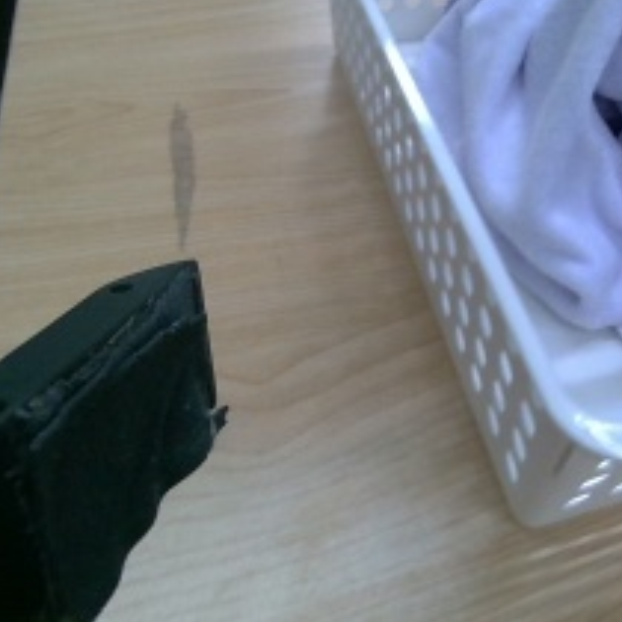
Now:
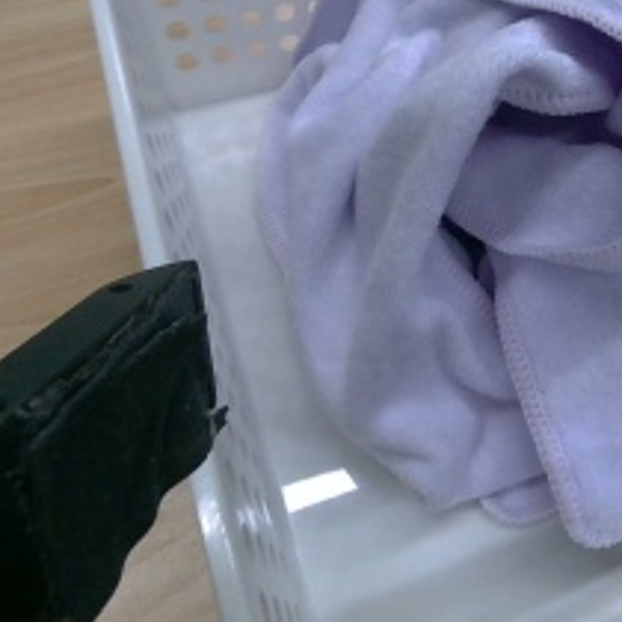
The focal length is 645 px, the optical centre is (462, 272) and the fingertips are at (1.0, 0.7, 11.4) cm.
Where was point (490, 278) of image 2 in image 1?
out of view
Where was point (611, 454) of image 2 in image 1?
out of view
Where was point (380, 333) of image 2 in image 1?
[553, 151]
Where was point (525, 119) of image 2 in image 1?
out of view
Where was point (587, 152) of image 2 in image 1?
out of view
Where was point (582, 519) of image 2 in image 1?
out of view
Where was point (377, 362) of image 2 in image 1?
[550, 176]
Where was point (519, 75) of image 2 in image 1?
out of view
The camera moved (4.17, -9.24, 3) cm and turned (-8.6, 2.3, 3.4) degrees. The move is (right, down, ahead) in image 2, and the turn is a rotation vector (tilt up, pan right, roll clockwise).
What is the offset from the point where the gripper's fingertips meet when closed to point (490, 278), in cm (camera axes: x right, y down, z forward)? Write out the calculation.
Same point in image 1: out of view, so can't triangulate
Depth by eye ≈ 20.9 cm
Right of the camera = (x - centre x) · depth / focal length = (490 - 462) · 20.9 / 645 = 0.9 cm
Down from the camera = (y - centre y) · depth / focal length = (278 - 272) · 20.9 / 645 = 0.2 cm
From the fingertips = (right, down, depth) - fingertips = (0.9, 0.2, 20.9) - (1.0, 0.7, 11.4) = (-0.1, -0.5, 9.5) cm
Is that point where the fingertips would close? no
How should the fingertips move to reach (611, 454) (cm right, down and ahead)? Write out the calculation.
Same point in image 1: out of view, so can't triangulate
Depth by eye ≈ 18.6 cm
Right of the camera = (x - centre x) · depth / focal length = (611 - 462) · 18.6 / 645 = 4.3 cm
Down from the camera = (y - centre y) · depth / focal length = (454 - 272) · 18.6 / 645 = 5.2 cm
From the fingertips = (right, down, depth) - fingertips = (4.3, 5.2, 18.6) - (1.0, 0.7, 11.4) = (3.3, 4.5, 7.2) cm
Is that point where the fingertips would close? no
